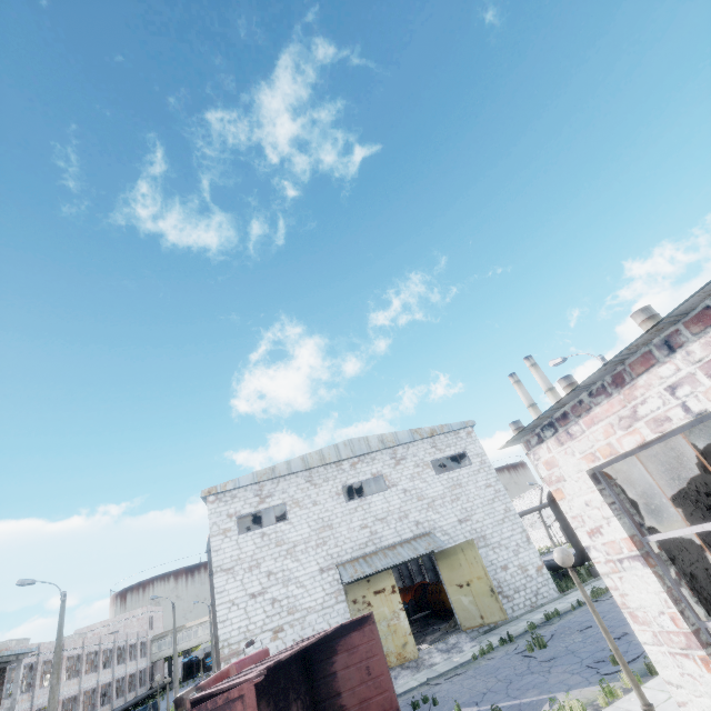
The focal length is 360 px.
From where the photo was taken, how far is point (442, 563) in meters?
20.6

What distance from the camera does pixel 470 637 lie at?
18.3 meters

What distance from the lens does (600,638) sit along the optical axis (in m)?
12.5

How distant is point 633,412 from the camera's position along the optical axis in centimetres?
361

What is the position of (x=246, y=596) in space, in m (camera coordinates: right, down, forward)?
(-5.73, 12.59, 18.61)

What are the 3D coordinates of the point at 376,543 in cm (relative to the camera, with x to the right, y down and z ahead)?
(121, 1111, 2097)

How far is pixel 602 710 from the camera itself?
8258mm

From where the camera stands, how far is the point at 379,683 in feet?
39.5

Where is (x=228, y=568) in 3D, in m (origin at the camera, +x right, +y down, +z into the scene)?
(-6.87, 11.49, 19.20)

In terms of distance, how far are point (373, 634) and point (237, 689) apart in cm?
703

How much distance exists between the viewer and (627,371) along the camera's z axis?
3.60 metres

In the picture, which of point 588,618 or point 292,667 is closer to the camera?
point 292,667

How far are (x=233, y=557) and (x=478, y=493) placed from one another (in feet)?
50.9

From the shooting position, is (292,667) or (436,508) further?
(436,508)

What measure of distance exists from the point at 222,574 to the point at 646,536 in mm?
20699

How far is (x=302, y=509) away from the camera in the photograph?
70.4 ft

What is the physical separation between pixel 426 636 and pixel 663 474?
23042 millimetres

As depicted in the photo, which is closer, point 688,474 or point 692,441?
point 688,474

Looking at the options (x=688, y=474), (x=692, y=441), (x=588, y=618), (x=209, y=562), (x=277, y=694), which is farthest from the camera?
(x=209, y=562)

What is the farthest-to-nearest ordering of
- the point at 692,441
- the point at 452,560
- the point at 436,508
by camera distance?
the point at 436,508 > the point at 452,560 > the point at 692,441

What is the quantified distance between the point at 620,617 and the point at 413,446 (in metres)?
13.3

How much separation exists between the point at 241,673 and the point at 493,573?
54.7ft

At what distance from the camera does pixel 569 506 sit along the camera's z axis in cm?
458
